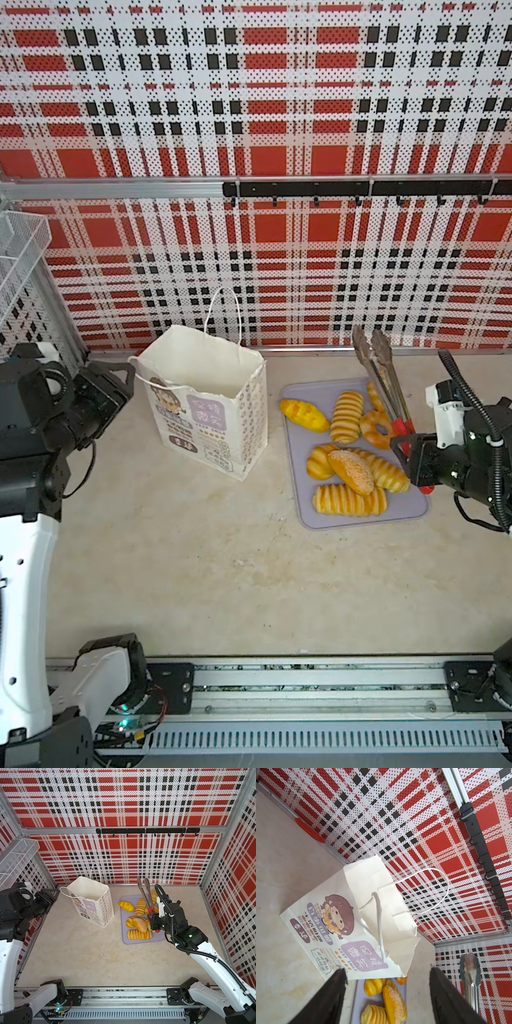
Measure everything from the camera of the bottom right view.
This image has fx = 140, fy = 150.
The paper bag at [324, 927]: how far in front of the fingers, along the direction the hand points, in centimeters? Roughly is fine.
17 centimeters

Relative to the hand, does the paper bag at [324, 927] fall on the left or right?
left

